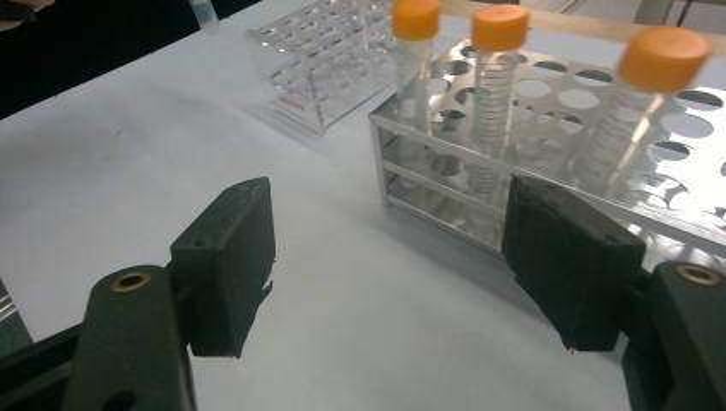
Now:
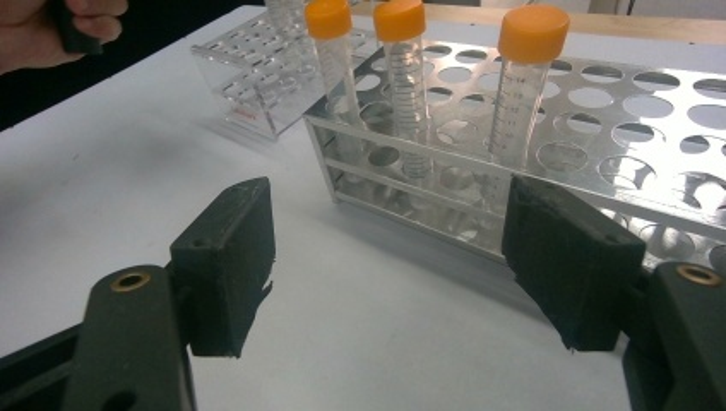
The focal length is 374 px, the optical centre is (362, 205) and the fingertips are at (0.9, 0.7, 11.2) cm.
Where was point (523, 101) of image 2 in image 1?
[631, 130]
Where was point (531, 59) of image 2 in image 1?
[660, 86]
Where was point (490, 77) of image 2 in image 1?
[573, 94]
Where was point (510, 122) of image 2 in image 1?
[611, 150]
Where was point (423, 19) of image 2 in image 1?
[524, 31]
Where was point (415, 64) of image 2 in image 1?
[509, 76]
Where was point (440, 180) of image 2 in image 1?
[504, 196]
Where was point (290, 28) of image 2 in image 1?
[347, 19]
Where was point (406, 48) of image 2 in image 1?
[502, 60]
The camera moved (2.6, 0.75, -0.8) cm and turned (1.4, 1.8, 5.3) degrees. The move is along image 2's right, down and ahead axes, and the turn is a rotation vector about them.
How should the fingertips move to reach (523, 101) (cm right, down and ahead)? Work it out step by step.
Match in image 1: (631, 130)
Lens distortion: small
Without the rotation = (631, 130) rotated by (-1.4, -1.8, -5.3) degrees = (605, 118)
Shift in x = 605 − 523 = 82 px
Pixels from centre = 605 − 362 = 243 px
Depth = (focal length × move right − pixels from centre × move ahead) / shift = (374 × 2.6 − 243 × (-0.8)) / 82 = (972.4 − (-194.4)) / 82 = 1166.8 / 82 = 14.2 cm
Right of the camera = (x − centre x) × depth / focal length = (523 − 362) × 14.2 / 374 = 6.1 cm
Down from the camera = (y − centre y) × depth / focal length = (101 − 205) × 14.2 / 374 = -3.9 cm
From the fingertips = (right, down, depth) − fingertips = (6.1, -3.9, 14.2) − (0.9, 0.7, 11.2) = (5.2, -4.6, 3.0) cm
Between the fingers? no
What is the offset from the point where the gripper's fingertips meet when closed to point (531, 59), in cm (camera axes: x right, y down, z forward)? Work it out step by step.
Match in image 1: (660, 86)
Lens distortion: small
Without the rotation = (660, 86) rotated by (-1.4, -1.8, -5.3) degrees = (628, 73)
Shift in x = 628 − 531 = 97 px
Pixels from centre = 628 − 362 = 266 px
Depth = (focal length × move right − pixels from centre × move ahead) / shift = (374 × 2.6 − 266 × (-0.8)) / 97 = (972.4 − (-212.8)) / 97 = 1185.2 / 97 = 12.2 cm
Right of the camera = (x − centre x) × depth / focal length = (531 − 362) × 12.2 / 374 = 5.5 cm
Down from the camera = (y − centre y) × depth / focal length = (59 − 205) × 12.2 / 374 = -4.8 cm
From the fingertips = (right, down, depth) − fingertips = (5.5, -4.8, 12.2) − (0.9, 0.7, 11.2) = (4.6, -5.5, 1.0) cm
Between the fingers? no
